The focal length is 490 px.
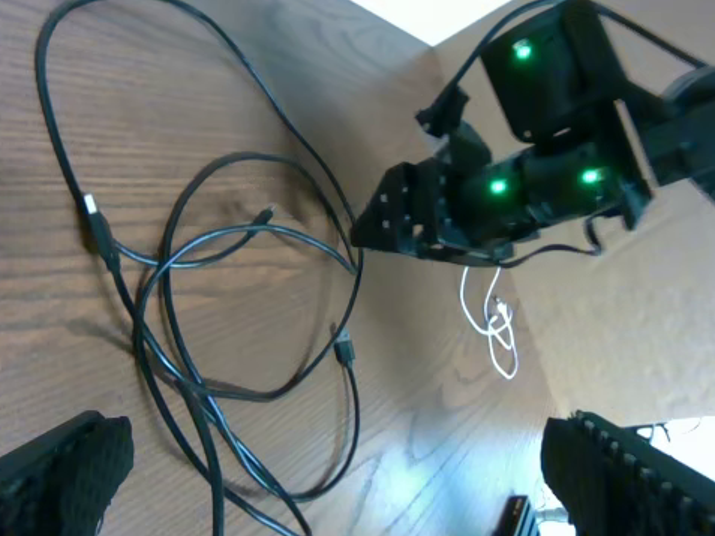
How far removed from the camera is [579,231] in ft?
2.964

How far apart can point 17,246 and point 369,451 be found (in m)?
0.322

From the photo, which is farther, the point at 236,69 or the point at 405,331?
the point at 405,331

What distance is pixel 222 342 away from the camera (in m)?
0.333

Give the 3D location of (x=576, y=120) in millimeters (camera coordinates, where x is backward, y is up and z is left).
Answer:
(-287, 86, -127)

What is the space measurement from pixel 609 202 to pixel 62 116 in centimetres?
32.6

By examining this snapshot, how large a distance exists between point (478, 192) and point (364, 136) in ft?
0.974

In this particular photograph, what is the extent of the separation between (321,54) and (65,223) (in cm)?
40.2

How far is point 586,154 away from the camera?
0.290 meters

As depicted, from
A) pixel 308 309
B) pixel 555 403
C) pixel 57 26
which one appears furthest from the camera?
pixel 555 403

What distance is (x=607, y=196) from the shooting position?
287 mm

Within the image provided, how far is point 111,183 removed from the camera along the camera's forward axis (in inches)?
11.61

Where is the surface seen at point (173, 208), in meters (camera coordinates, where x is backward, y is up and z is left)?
(-0.330, 0.041, 0.127)

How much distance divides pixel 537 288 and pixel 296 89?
656mm

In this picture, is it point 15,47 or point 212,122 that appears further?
point 212,122

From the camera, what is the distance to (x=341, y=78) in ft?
1.956

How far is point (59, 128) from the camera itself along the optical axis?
0.905 feet

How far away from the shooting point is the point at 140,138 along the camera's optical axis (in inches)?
12.71

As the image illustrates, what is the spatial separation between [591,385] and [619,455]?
0.979 meters

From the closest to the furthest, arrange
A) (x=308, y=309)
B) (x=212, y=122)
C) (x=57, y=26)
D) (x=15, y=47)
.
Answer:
(x=15, y=47)
(x=57, y=26)
(x=212, y=122)
(x=308, y=309)

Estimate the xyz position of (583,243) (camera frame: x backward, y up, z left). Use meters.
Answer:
(-0.902, 0.045, -0.413)

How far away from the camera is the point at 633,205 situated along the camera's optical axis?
289 millimetres

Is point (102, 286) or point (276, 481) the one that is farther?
point (276, 481)
